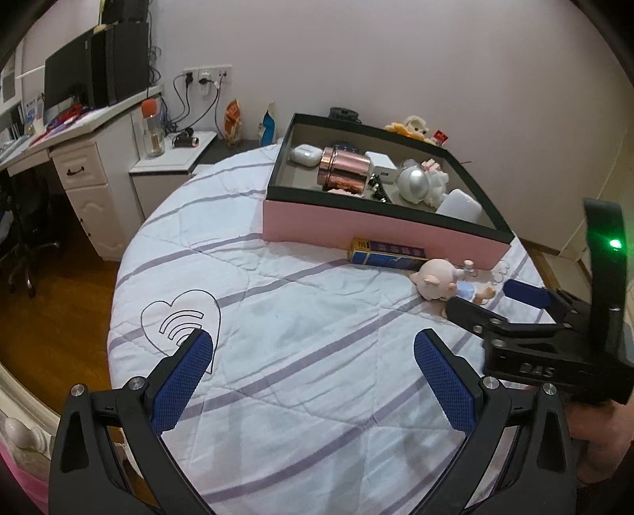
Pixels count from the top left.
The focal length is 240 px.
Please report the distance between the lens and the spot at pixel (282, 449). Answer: 0.113 m
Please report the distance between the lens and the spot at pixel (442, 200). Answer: 0.287 m
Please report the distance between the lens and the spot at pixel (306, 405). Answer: 0.135 m
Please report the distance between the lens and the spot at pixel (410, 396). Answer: 0.145 m
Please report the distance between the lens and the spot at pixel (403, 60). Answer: 0.775 m
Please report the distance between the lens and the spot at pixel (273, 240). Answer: 0.225 m
